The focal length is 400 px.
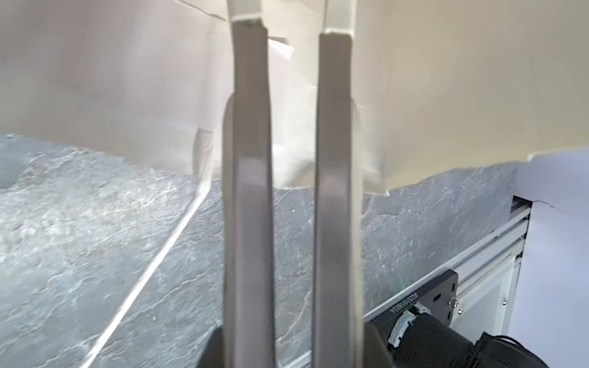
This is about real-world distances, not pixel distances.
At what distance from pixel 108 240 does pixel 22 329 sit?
0.050 meters

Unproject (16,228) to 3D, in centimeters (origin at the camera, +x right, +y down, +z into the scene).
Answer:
(-12.0, 1.7, 17.6)

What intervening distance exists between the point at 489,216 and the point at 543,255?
0.593ft

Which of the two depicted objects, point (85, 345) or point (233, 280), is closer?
point (233, 280)

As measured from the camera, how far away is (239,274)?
0.249ft

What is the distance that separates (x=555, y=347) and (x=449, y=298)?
30.4 cm

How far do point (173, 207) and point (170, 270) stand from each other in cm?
3.5

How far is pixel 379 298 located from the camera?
400mm

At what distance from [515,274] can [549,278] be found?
0.046 metres

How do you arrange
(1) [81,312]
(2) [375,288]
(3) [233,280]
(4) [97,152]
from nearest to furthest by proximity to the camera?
1. (3) [233,280]
2. (4) [97,152]
3. (1) [81,312]
4. (2) [375,288]

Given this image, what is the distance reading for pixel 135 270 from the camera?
0.222 metres

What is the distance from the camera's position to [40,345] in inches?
7.92

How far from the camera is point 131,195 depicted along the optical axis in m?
0.206

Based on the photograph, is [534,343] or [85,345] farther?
[534,343]

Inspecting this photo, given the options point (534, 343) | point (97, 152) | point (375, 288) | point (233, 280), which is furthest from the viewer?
point (534, 343)

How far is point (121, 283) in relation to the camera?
0.717 feet

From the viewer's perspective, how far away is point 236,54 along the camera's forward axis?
78mm

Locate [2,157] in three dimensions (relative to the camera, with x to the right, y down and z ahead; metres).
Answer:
(-0.120, -0.011, 0.163)

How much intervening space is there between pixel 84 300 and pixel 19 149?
79mm

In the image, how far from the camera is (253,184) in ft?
0.252

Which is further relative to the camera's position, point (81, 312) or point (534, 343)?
point (534, 343)

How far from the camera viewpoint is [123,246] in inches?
8.34

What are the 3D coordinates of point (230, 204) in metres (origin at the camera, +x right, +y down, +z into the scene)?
(-0.012, 0.003, 0.078)
